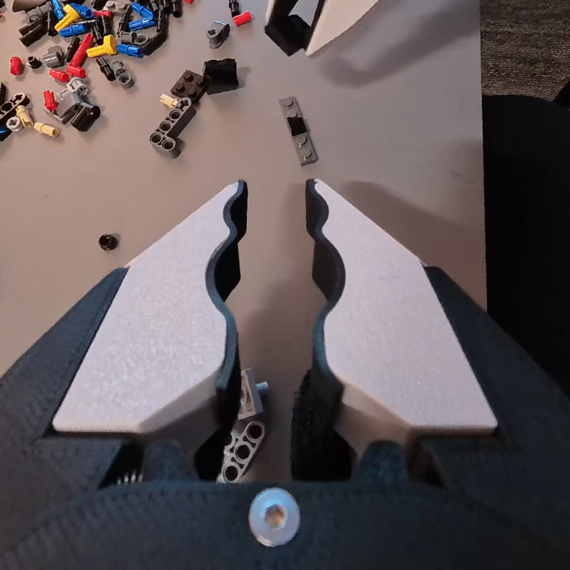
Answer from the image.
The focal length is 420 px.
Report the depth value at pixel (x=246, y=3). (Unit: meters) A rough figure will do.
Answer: 0.23
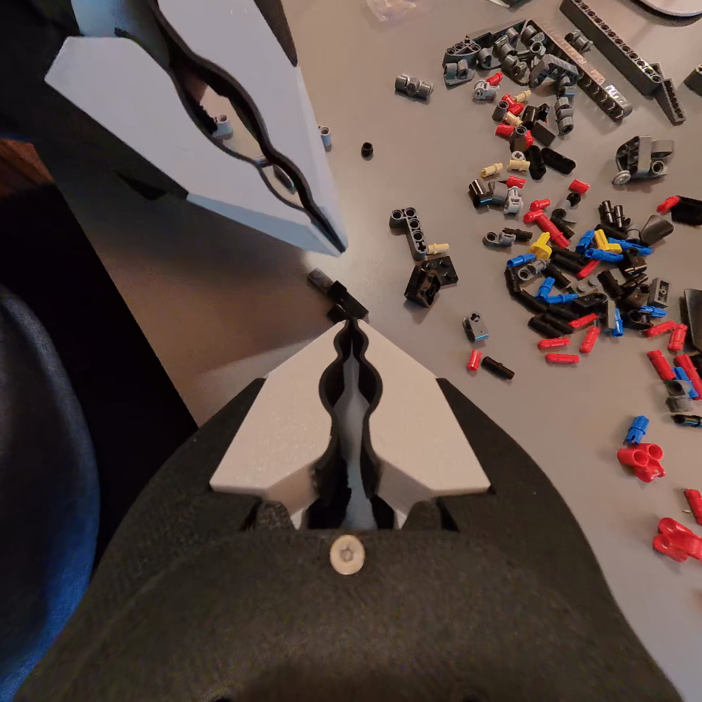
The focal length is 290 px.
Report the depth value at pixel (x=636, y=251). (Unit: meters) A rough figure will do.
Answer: 0.16
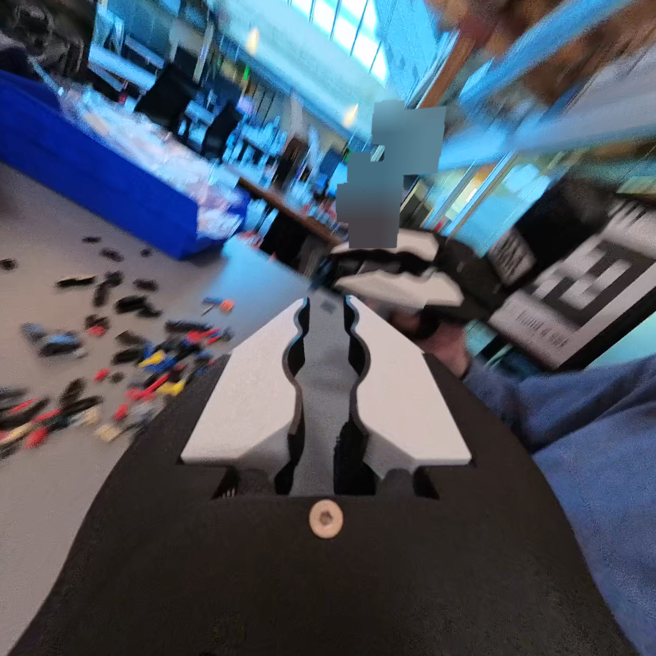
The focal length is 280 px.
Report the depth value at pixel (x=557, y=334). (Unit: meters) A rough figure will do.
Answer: 0.49
